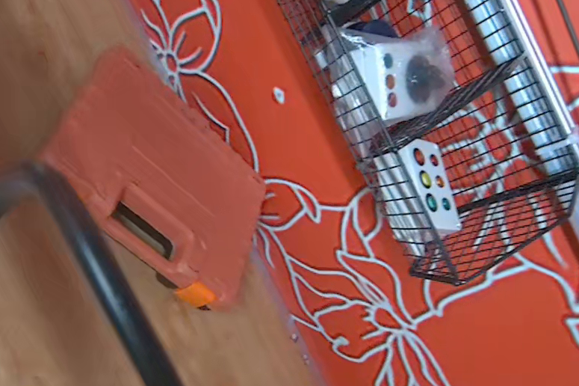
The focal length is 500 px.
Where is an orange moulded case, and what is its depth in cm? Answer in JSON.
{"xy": [168, 188], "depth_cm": 57.1}
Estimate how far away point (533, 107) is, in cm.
46.8
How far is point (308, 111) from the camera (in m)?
0.620
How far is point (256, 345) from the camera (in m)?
0.669
